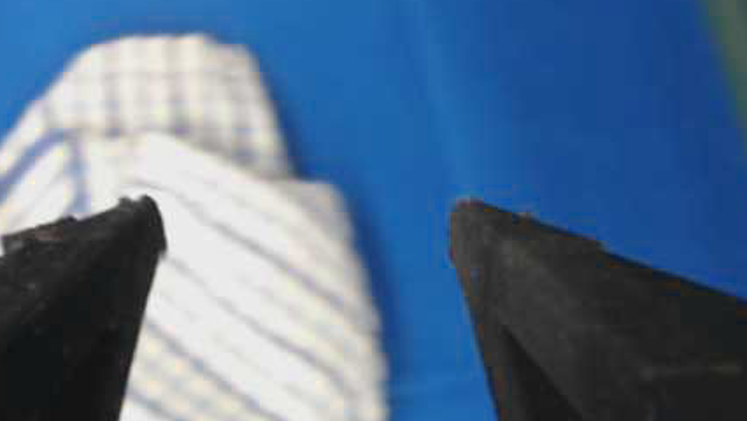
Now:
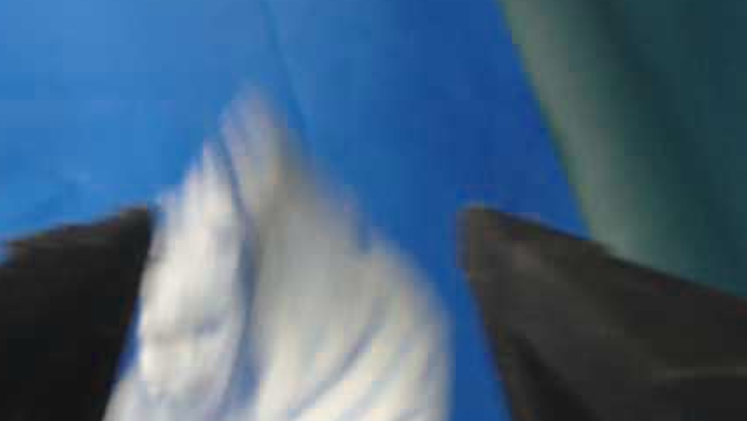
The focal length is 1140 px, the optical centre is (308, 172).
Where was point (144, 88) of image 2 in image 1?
out of view
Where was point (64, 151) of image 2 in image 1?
out of view
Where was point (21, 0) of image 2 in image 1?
out of view
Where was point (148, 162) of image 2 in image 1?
out of view
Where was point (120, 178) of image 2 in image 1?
out of view
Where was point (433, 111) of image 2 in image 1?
out of view
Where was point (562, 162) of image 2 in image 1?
out of view
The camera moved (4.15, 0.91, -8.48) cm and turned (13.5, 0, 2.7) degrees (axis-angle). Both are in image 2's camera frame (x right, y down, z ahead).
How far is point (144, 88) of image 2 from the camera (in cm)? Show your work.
In image 1: out of view, so can't triangulate
Depth by eye ≈ 65.1 cm
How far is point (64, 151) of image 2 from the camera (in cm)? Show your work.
In image 1: out of view, so can't triangulate
Depth by eye ≈ 62.3 cm
